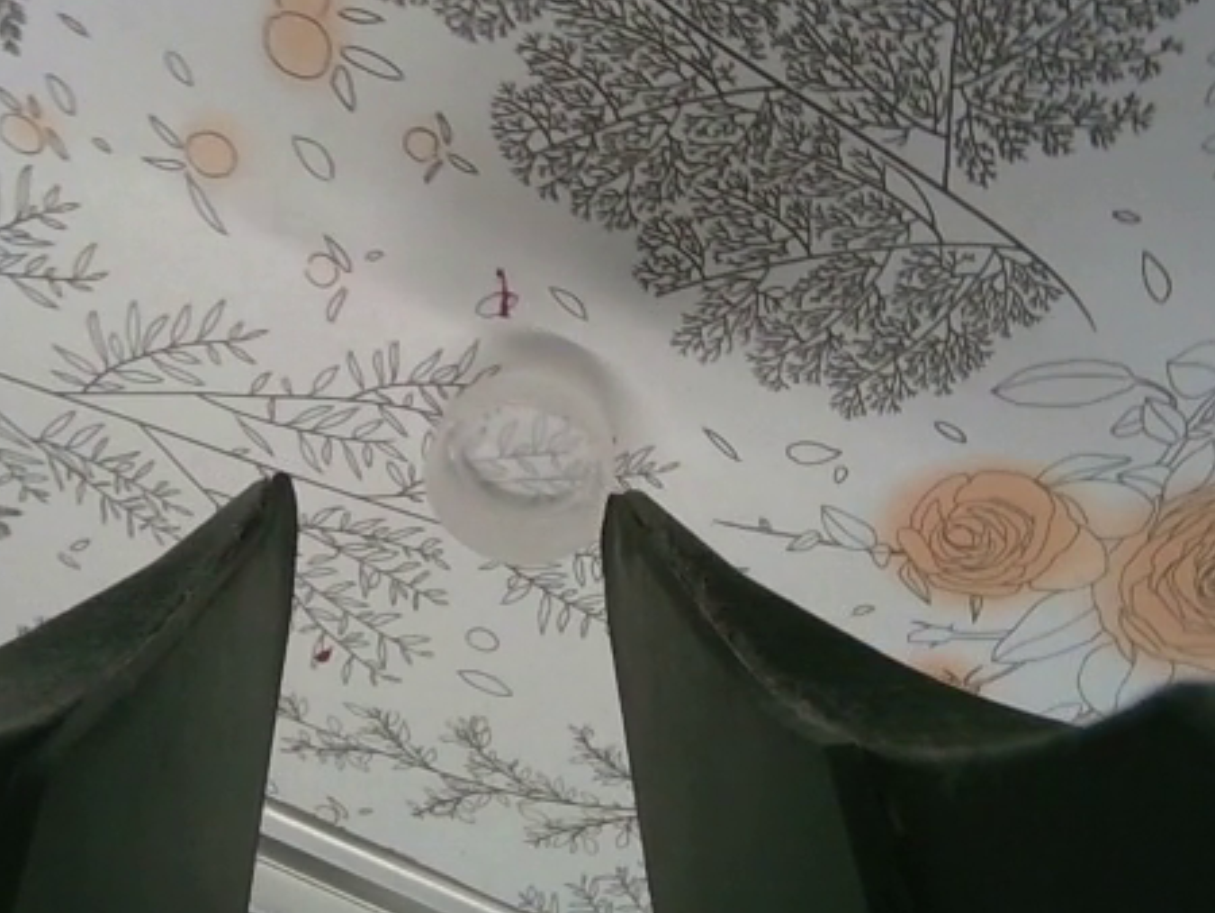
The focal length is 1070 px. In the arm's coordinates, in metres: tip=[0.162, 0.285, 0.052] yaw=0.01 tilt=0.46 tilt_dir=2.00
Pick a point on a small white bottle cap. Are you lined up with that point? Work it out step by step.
Small white bottle cap: at (522, 452)
Going straight down, the gripper lands at: (496, 378)
Error right in the image ≈ 0.005 m
Error up in the image ≈ -0.015 m
Image right, in the arm's axes = (cos(yaw), sin(yaw)) = (cos(0.01), sin(0.01)) = (1.000, 0.010)
Image up, in the arm's axes = (-sin(yaw), cos(yaw)) = (-0.010, 1.000)
Move = error right × image right + error up × image up = 0.005 × (1.000, 0.010) + (-0.015) × (-0.010, 1.000) = (0.005, -0.015) m
Target = tip + move = (0.162, 0.285) + (0.005, -0.015) = (0.167, 0.270) m
Length of the move = √(0.005² + (-0.015)²) = 0.016 m
Lined up (within 0.02 m)? 0.016 < 0.02, so yes
